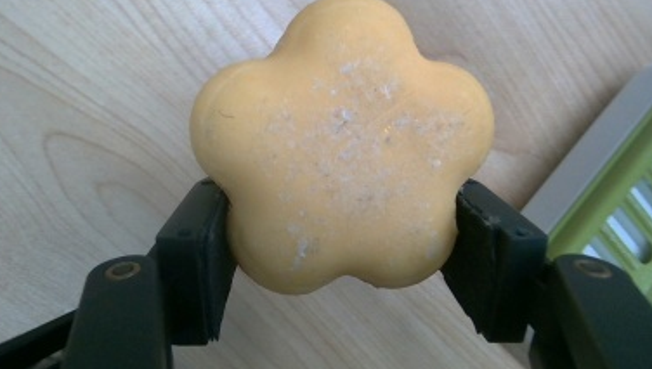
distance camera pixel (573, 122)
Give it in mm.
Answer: 166
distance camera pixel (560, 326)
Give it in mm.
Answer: 63
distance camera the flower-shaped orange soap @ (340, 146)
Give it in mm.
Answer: 72
